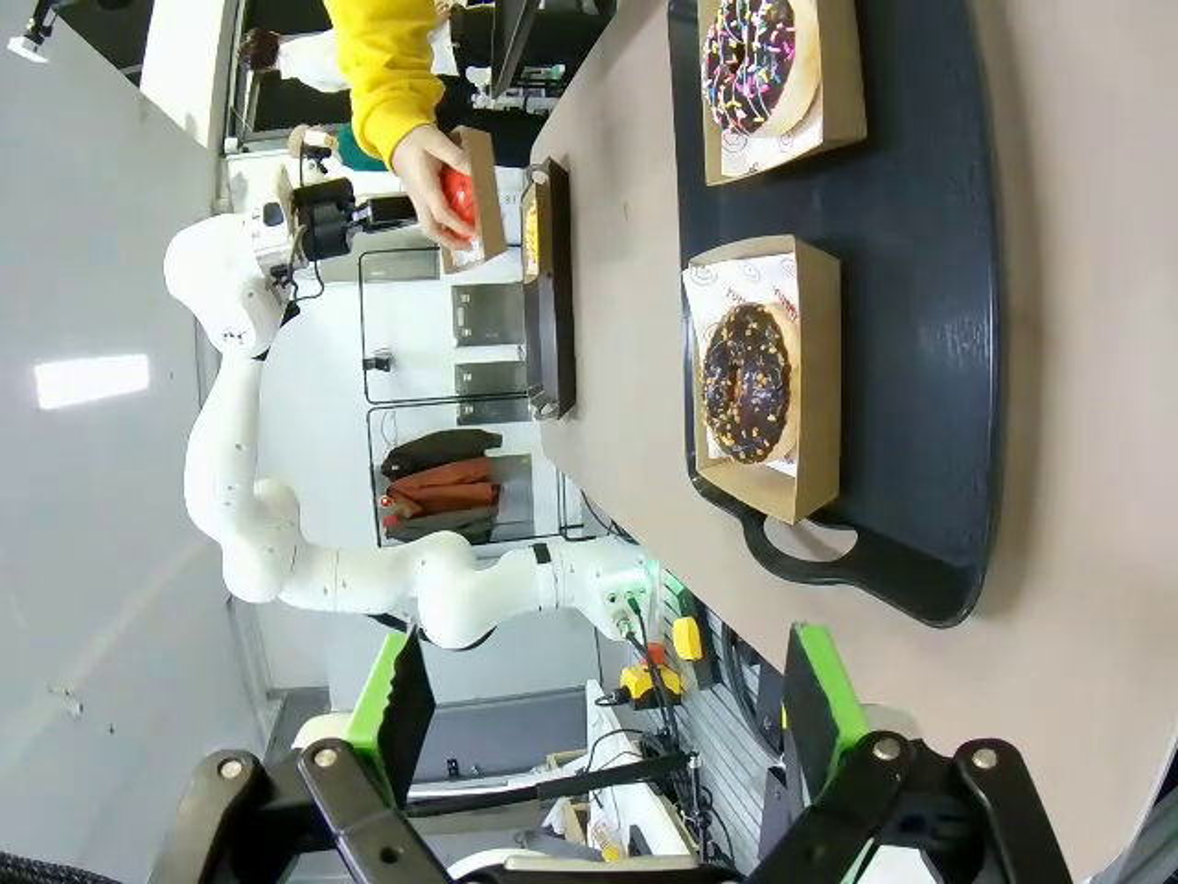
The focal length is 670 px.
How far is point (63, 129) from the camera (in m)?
2.055
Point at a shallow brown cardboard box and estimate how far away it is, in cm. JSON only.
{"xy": [786, 498], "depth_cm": 34.5}
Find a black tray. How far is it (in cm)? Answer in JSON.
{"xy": [897, 203], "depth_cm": 27.0}
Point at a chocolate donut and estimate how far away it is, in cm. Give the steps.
Location: (750, 360)
Endpoints: (750, 304), (750, 463)
Size in the image = 463 − 304 = 159 px
Physical size ≈ 9.0 cm
Depth = focal length × physical size / size in the image = 670 × 9.0 / 159 = 37.9 cm
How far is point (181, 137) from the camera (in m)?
3.398
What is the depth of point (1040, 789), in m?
0.203
